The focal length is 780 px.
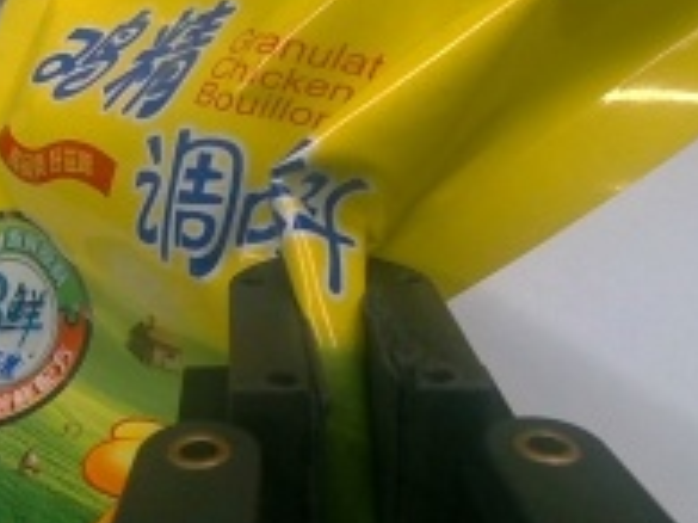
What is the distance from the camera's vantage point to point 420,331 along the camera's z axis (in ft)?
0.293

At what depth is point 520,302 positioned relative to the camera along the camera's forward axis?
0.302 m

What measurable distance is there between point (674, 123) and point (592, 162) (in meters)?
0.010

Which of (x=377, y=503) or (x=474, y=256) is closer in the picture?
(x=377, y=503)

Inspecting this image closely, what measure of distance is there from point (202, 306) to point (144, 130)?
33 mm

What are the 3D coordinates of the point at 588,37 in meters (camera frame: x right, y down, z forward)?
(0.029, -0.027, 0.100)

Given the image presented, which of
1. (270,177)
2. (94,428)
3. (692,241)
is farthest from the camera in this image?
(692,241)

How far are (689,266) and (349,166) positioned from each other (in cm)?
26.5

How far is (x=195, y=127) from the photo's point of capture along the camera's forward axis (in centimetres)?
12.4

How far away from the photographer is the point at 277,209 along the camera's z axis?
0.345ft

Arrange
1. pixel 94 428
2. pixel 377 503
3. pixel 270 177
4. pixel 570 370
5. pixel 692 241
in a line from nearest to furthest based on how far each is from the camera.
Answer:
pixel 377 503, pixel 270 177, pixel 94 428, pixel 570 370, pixel 692 241

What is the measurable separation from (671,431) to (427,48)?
21.8cm

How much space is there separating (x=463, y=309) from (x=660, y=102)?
7.74 inches

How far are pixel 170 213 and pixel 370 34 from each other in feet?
0.147

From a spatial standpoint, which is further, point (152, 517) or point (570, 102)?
point (570, 102)

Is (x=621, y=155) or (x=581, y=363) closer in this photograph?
(x=621, y=155)

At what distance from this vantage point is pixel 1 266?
0.157 meters

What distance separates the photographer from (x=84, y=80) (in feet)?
0.514

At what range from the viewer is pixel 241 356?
3.30 inches

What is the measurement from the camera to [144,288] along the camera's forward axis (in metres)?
0.135

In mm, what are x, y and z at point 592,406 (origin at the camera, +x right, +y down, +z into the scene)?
(82, 50, 276)

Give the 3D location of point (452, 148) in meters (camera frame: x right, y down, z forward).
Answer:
(0.013, -0.015, 0.107)

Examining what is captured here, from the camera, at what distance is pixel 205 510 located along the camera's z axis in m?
0.062
